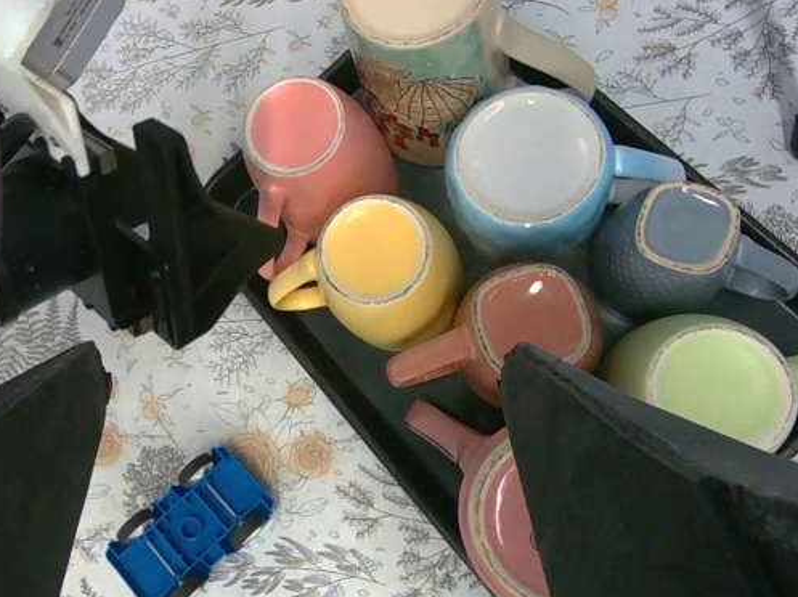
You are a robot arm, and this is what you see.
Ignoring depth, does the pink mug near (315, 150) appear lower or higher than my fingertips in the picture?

higher

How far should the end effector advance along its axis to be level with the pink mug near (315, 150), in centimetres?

20.0 cm

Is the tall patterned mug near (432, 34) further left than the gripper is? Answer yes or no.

no

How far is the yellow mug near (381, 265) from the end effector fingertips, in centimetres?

19.6 cm

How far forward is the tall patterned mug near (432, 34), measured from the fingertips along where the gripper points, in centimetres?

20.8 cm

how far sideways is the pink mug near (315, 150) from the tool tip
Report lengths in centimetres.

right by 0.6 cm

